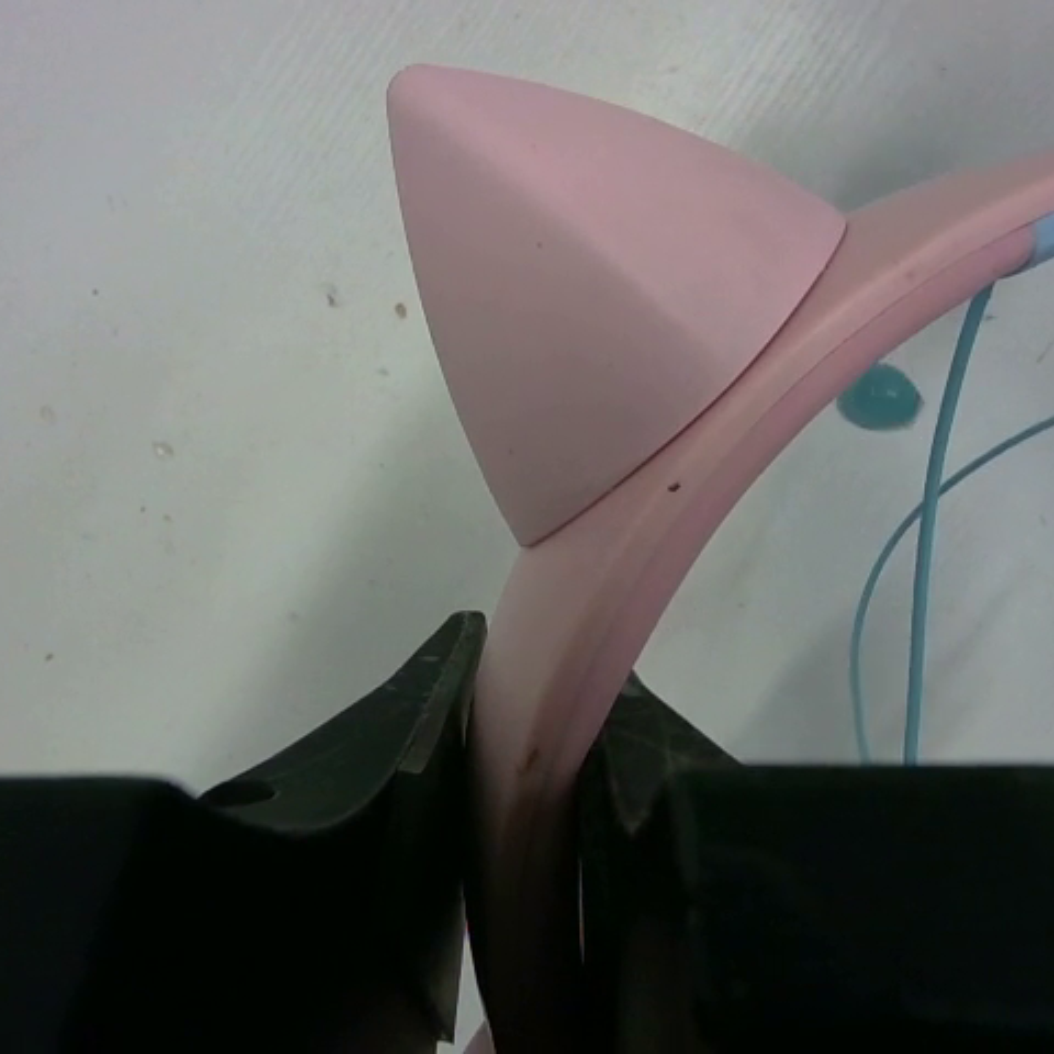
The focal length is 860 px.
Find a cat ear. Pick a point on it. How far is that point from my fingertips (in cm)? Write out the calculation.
Where the fingertips would meet: pixel (525, 633), depth ≈ 14.9 cm
Cat ear: pixel (609, 262), depth ≈ 7.7 cm
Ahead = object depth - fingertip depth = 7.7 - 14.9 = -7.2 cm
Right of the fingertips ≈ 1.0 cm
Down from the fingertips ≈ -4.1 cm
Distance = sqrt(ahead^2 + right^2 + down^2) = sqrt((-7.2)^2 + 1.0^2 + (-4.1)^2) = 8.3 cm
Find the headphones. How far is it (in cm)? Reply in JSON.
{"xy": [648, 308], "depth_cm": 7.6}
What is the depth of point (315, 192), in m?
0.322
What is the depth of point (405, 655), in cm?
35.0
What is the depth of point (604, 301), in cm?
7.8
